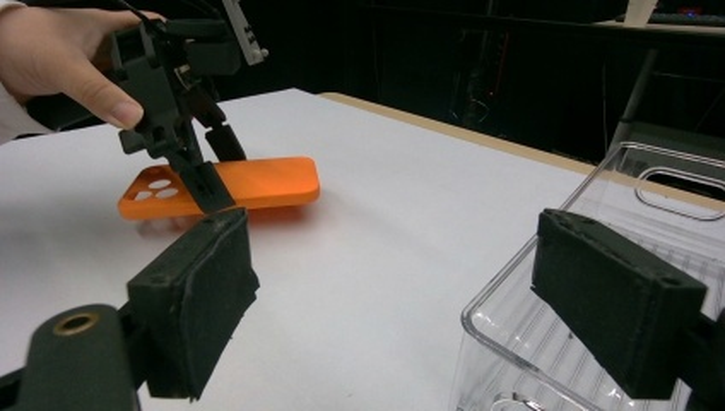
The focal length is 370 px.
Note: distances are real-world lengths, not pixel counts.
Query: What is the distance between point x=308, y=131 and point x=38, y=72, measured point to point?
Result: Estimated: 12.7 inches.
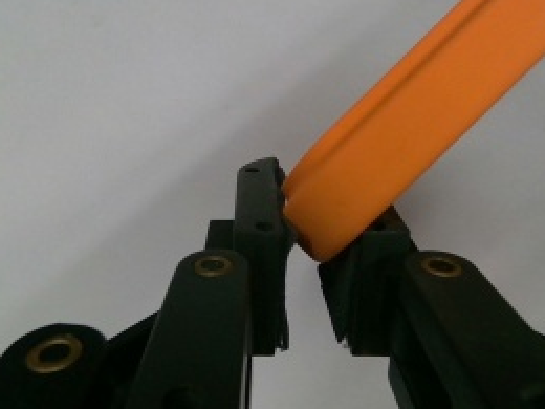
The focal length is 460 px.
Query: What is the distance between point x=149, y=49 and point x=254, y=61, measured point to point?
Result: Estimated: 2.5 inches.
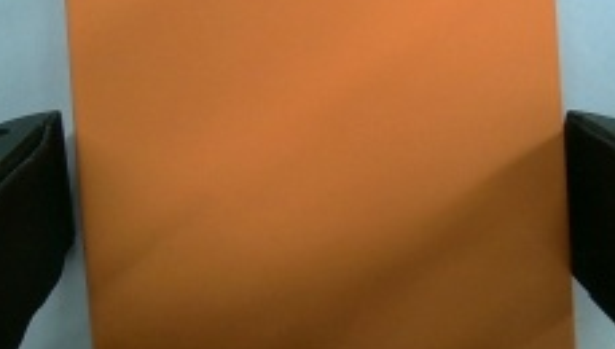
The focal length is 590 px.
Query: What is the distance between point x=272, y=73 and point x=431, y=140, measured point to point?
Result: Estimated: 1.0 inches.
